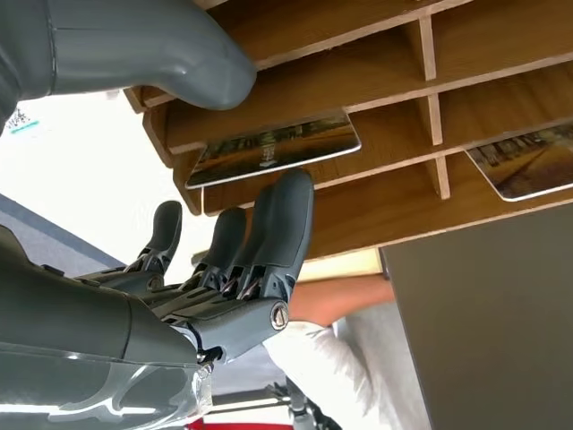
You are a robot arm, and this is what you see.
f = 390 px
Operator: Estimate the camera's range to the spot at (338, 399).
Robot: 21.5 in
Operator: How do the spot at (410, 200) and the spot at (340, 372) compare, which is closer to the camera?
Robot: the spot at (410, 200)
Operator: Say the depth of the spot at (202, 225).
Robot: 16.4 in
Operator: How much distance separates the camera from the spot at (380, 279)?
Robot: 23.1 in
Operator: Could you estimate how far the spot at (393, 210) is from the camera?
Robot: 7.2 in
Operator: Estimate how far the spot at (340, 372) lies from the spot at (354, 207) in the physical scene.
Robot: 16.7 in
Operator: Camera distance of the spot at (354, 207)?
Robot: 7.4 in
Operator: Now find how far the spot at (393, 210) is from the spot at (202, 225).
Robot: 10.8 in
